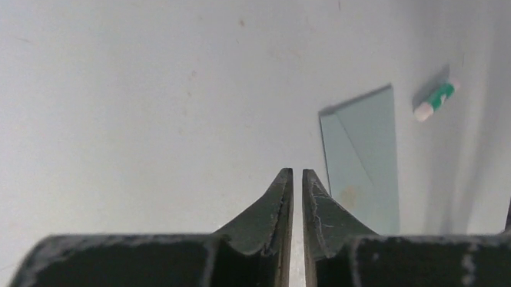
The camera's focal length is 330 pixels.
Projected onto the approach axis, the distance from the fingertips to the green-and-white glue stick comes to 250mm.
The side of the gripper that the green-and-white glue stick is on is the right.
